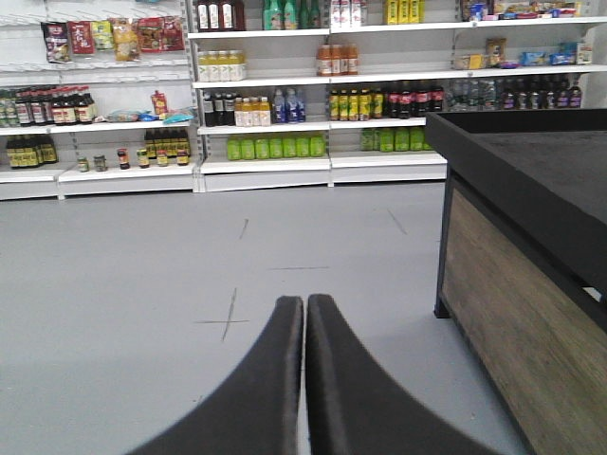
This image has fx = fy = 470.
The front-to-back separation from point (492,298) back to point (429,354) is 1.0ft.
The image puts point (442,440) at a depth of 0.2ft.
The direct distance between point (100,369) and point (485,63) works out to 9.3ft.
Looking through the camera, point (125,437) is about 4.1ft away.
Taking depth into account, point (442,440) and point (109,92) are 11.6ft apart.
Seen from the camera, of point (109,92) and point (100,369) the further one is point (109,92).
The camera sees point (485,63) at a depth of 10.1ft.
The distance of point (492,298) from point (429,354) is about 1.3ft.
